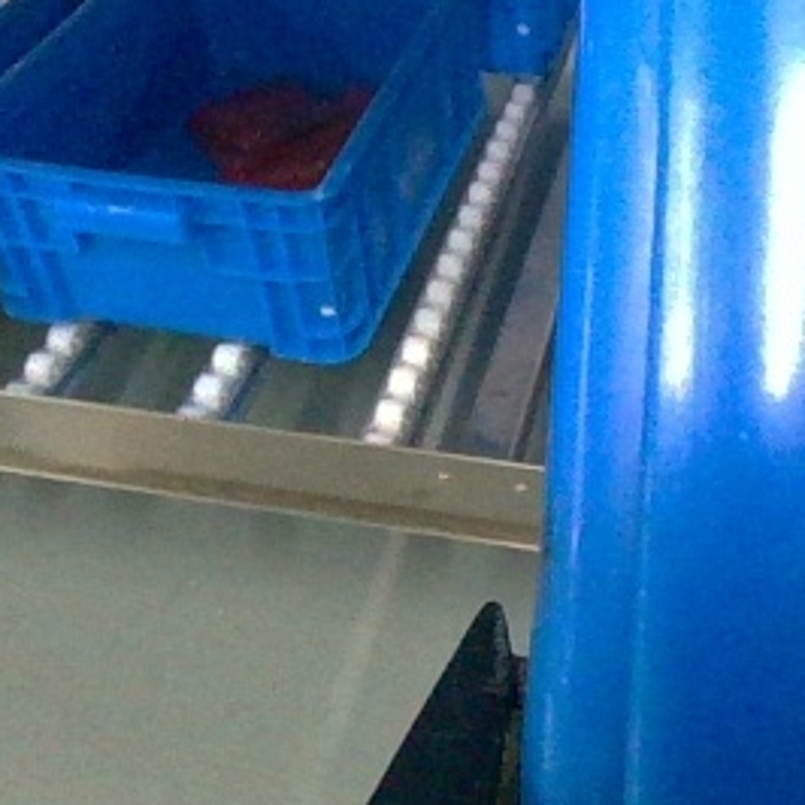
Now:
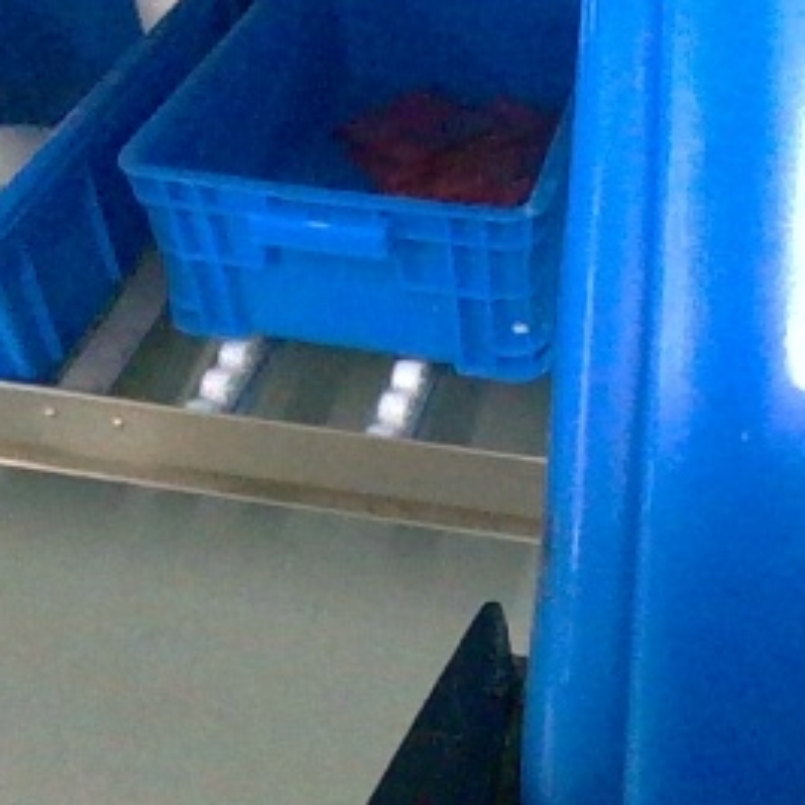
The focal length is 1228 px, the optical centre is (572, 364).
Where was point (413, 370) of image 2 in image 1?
[232, 353]
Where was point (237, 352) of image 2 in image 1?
[65, 336]
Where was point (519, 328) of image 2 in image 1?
[326, 310]
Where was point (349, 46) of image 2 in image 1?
[207, 37]
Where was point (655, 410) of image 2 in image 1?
moved
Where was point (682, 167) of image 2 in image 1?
moved
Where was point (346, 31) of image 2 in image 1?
[203, 22]
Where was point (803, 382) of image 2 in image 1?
moved
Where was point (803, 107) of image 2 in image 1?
moved
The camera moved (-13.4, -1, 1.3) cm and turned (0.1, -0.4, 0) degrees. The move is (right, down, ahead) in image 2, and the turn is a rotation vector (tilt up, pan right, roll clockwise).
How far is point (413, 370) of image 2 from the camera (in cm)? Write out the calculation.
Match in image 1: (232, 353)
Lens distortion: small
Without the rotation = (232, 353) rotated by (-0.1, 0.4, 0) degrees = (241, 355)
Disparity in x = 241 - 413 = -172 px
Pixels from centre = 241 - 572 = -331 px
Depth = (focal length * move right - pixels from centre * move ahead) / disparity = (1228 * (-13.4) - (-331) * 1.3) / (-172) = (-16455.2 - (-430.3)) / (-172) = -16024.9 / (-172) = 93.2 cm
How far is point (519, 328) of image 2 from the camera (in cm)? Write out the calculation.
Match in image 1: (326, 310)
Lens distortion: small
Without the rotation = (326, 310) rotated by (-0.1, 0.4, 0) degrees = (335, 312)
Disparity in x = 335 - 519 = -184 px
Pixels from centre = 335 - 572 = -237 px
Depth = (focal length * move right - pixels from centre * move ahead) / disparity = (1228 * (-13.4) - (-237) * 1.3) / (-184) = (-16455.2 - (-308.1)) / (-184) = -16147.1 / (-184) = 87.8 cm
